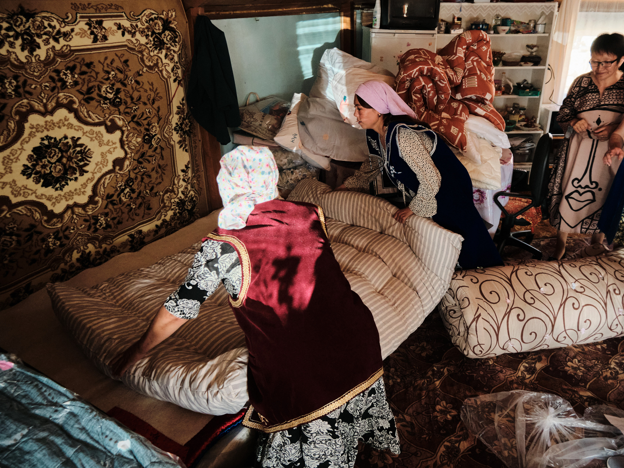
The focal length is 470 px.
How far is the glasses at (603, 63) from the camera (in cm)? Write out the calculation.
Opposite edges: (588, 62), (616, 61)
Physical size ≈ 17.4 cm
Size in pixels = √((616 - 588)² + (62 - 61)²) = 28 px
Depth = focal length · physical size / size in pixels = 470 · 17.4 / 28 = 292.1 cm
